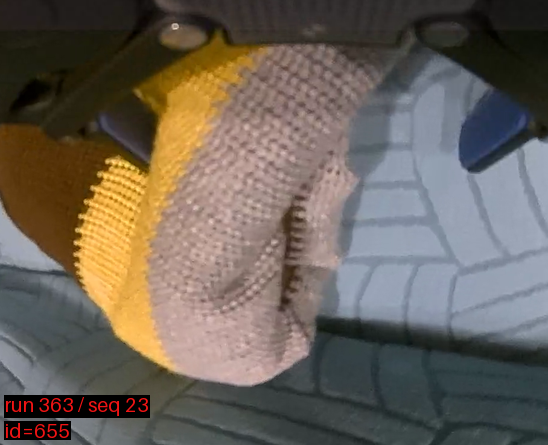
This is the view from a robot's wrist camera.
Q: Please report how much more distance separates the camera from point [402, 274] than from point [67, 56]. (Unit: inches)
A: ~5.6 inches
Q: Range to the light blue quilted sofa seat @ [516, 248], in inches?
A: ~7.2 inches
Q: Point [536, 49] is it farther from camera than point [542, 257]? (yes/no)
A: No
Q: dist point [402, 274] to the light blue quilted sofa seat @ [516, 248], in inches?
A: ~2.3 inches
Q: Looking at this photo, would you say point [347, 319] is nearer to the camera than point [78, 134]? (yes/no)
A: No
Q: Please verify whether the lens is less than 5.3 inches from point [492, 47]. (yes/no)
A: Yes
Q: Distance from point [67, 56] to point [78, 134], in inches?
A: ~1.3 inches
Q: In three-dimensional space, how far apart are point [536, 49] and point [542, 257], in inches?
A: ~5.9 inches
